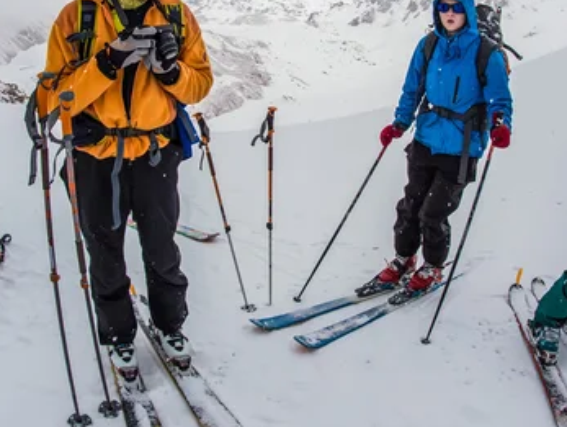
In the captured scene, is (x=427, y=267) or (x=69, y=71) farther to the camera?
(x=427, y=267)

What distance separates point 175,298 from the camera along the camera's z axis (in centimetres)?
433

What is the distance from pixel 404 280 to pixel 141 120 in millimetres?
3450

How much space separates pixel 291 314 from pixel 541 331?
2.26 meters

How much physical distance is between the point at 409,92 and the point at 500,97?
3.15 ft

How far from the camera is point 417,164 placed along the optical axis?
5.27 meters

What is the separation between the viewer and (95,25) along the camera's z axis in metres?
3.43

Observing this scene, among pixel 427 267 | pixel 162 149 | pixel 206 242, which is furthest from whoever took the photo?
pixel 206 242

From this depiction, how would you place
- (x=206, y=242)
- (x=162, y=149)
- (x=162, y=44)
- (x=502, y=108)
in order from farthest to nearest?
(x=206, y=242)
(x=502, y=108)
(x=162, y=149)
(x=162, y=44)

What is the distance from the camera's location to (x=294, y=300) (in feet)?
19.2

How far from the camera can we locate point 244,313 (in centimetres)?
557

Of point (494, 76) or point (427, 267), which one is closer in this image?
point (494, 76)

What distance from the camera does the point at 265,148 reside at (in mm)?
12393

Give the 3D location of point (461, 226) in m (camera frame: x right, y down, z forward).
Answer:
(2.62, 0.20, 7.86)

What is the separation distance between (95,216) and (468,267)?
14.3ft

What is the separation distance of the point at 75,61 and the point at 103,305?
172 centimetres

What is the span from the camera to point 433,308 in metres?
5.48

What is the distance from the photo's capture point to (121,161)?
3.65 meters

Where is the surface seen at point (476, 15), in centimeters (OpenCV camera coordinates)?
(184, -188, 491)

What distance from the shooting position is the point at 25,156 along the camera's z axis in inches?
372

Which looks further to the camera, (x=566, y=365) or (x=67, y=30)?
(x=566, y=365)

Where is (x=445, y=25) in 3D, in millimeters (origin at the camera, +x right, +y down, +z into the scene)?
(1465, -1705, 4716)

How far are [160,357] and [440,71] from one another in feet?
11.1
